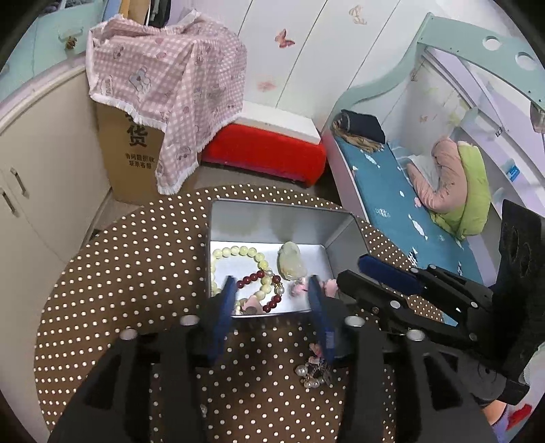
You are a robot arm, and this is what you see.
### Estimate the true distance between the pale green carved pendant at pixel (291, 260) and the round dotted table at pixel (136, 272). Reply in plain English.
approx 16.2 cm

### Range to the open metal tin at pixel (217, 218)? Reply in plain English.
Roughly 18.0 cm from the viewpoint.

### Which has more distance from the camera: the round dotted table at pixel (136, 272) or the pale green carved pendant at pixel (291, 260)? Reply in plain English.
That's the pale green carved pendant.

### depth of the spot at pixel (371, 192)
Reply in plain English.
I'd estimate 94.5 cm.

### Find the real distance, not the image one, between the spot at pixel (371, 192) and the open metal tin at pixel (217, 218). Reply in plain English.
About 94.6 cm, straight-line.

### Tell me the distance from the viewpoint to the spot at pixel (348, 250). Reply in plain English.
Somewhere near 21.2 cm.

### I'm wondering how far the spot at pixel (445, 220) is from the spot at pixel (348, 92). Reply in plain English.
That's roughly 107.5 cm.

